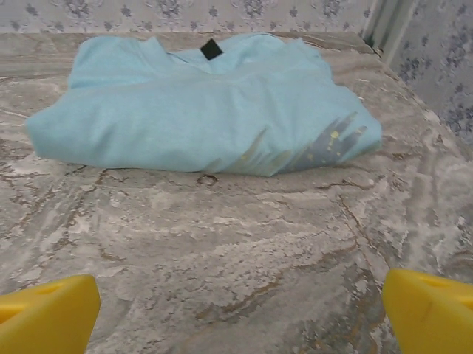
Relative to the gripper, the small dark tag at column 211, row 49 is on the left.
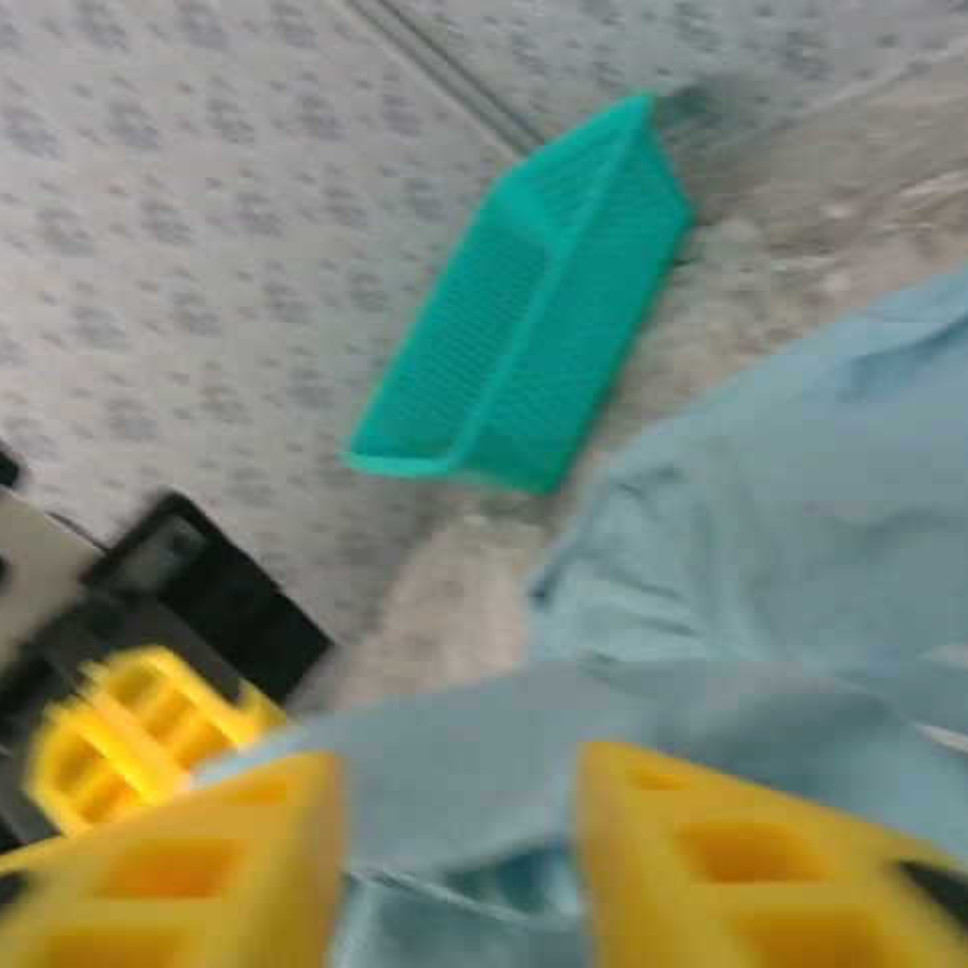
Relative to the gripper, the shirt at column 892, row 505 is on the right.
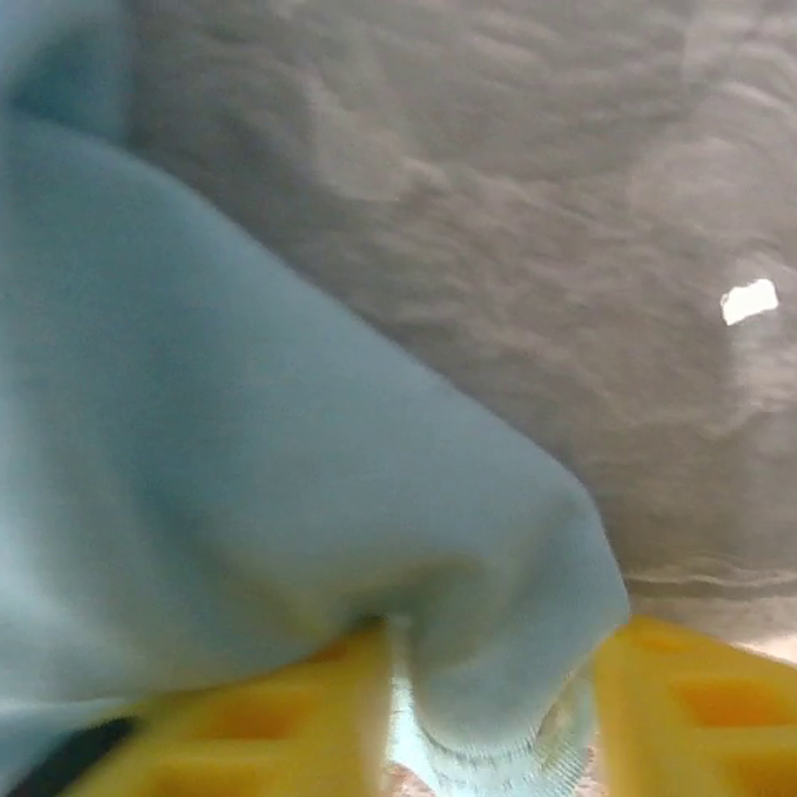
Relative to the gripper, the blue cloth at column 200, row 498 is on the left.
